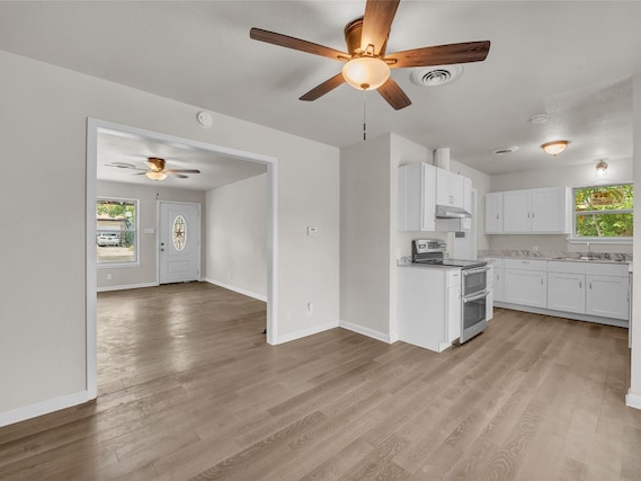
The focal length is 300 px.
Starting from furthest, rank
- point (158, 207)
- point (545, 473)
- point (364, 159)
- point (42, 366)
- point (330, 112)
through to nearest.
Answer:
point (158, 207) → point (364, 159) → point (330, 112) → point (42, 366) → point (545, 473)

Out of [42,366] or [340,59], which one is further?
[42,366]

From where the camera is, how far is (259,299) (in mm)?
6188

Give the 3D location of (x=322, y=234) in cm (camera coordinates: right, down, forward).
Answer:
(4, -8, 406)

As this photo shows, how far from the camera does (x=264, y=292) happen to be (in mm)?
6114

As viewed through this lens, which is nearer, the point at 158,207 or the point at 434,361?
the point at 434,361

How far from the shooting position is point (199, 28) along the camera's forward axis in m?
1.84

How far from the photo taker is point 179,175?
6110mm

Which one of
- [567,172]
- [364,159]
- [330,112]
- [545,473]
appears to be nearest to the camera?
[545,473]

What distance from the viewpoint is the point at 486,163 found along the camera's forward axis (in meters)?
4.97

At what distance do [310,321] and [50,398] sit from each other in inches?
97.7

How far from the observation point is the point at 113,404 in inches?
93.0

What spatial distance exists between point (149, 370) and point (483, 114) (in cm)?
415

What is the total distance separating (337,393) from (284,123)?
2748 mm

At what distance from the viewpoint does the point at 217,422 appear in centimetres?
212

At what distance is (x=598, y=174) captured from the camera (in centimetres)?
460

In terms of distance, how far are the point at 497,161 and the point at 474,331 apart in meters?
2.84

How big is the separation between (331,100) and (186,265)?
6907 mm

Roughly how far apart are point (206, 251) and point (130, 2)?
7.36 meters

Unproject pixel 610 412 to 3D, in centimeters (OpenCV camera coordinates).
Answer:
(213, 126, 213)

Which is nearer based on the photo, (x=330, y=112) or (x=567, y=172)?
(x=330, y=112)

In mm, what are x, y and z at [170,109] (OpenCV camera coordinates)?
(-1362, -1195, 2802)

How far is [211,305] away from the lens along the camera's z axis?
221 inches
